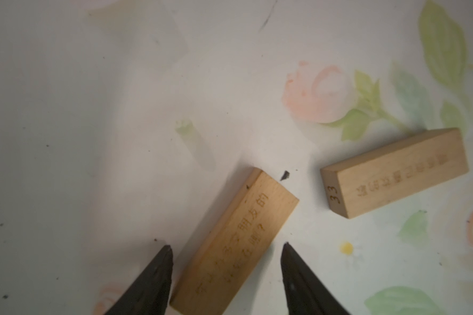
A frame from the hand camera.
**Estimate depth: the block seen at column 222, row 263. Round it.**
9 centimeters.

